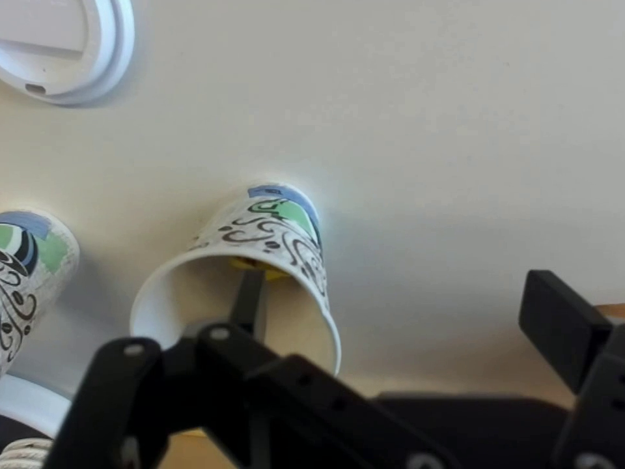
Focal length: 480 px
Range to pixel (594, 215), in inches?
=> 11.1in
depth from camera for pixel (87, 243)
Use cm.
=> 31.0cm
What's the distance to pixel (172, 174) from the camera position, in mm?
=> 284mm
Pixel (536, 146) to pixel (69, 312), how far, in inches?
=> 12.6in
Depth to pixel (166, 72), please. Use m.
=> 0.257m
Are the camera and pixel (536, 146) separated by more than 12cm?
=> yes
